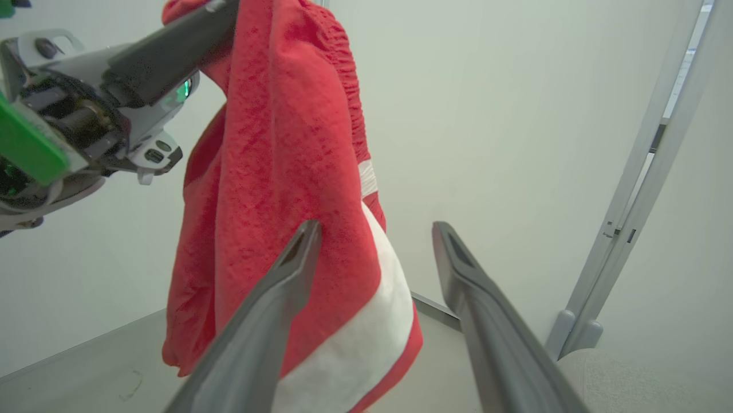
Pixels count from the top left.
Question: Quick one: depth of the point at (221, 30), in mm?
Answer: 133mm

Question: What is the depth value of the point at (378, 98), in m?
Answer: 0.921m

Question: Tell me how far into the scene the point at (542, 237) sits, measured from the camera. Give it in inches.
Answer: 29.3in

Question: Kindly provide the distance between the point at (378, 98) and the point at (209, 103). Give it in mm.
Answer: 501mm

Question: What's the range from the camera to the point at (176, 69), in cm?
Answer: 13.1cm

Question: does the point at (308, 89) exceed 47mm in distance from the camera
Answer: yes

